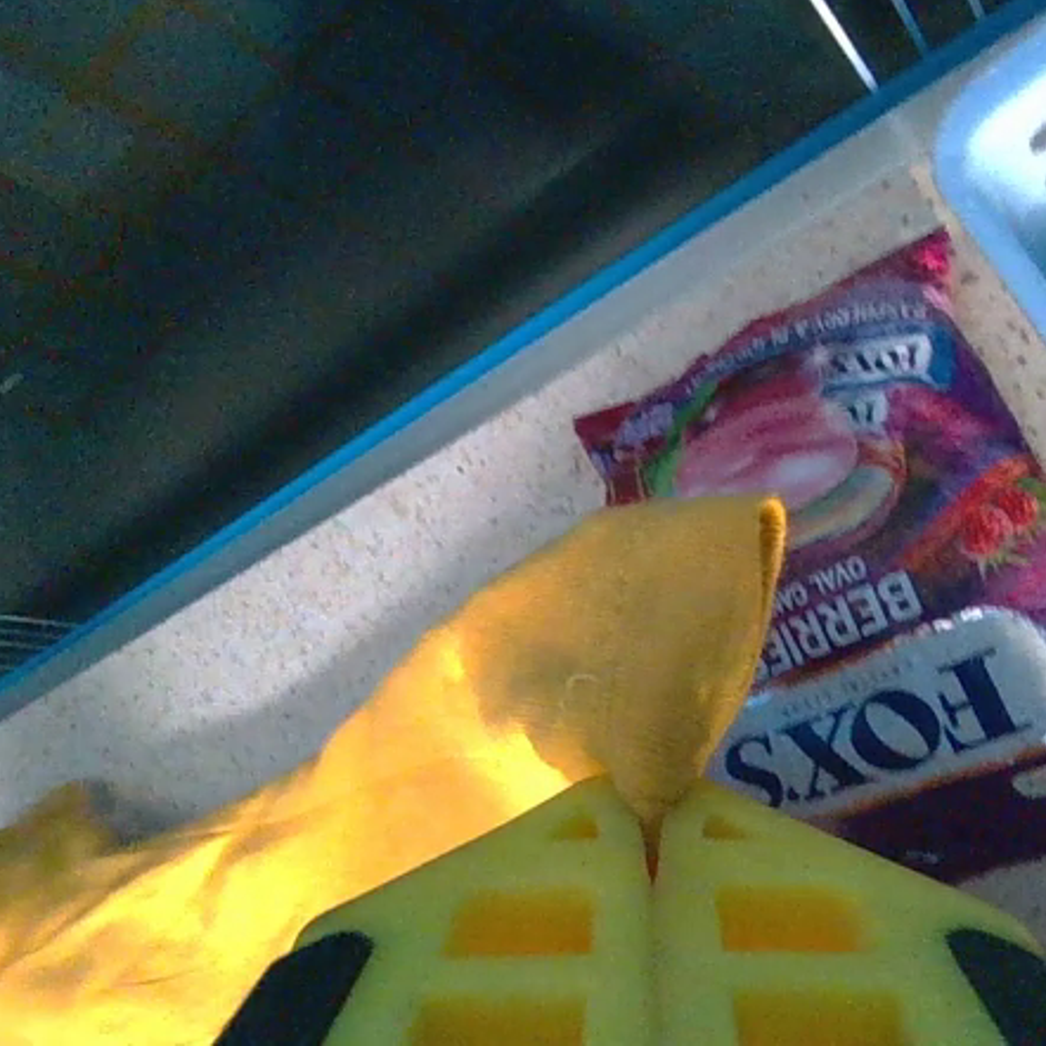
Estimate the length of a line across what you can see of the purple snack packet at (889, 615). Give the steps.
Actual span ≈ 15.6 cm
Edge pixels: (736, 334), (1022, 860)
Span in pixels = √((1022 - 736)² + (860 - 334)²) = 599 px
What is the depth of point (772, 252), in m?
0.299
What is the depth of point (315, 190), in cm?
28.5
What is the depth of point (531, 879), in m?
0.072
